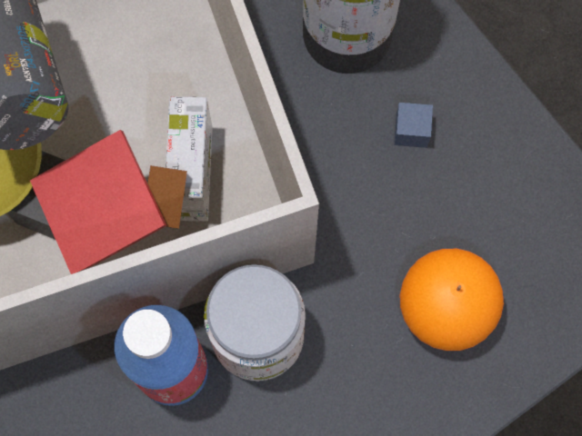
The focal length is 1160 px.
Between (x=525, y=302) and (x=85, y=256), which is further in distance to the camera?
(x=525, y=302)

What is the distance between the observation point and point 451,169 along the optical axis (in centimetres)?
94.9

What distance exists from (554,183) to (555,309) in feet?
0.344

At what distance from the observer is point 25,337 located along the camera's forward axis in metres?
0.833

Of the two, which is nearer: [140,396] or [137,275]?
[137,275]

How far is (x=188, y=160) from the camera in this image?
34.47 inches

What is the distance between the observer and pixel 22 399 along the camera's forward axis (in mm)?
899

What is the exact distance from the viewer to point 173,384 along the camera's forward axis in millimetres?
796

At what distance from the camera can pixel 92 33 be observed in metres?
0.978

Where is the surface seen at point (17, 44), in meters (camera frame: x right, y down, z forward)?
(-0.185, -0.118, 0.781)

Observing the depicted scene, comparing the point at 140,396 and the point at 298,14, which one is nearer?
the point at 140,396

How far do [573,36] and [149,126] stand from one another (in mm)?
970

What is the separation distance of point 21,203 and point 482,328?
36.1cm

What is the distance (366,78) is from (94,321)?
12.09 inches

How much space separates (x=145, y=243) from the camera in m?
0.929

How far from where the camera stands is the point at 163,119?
95.8 centimetres

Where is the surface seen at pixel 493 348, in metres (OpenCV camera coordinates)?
(0.159, 0.102, 0.910)
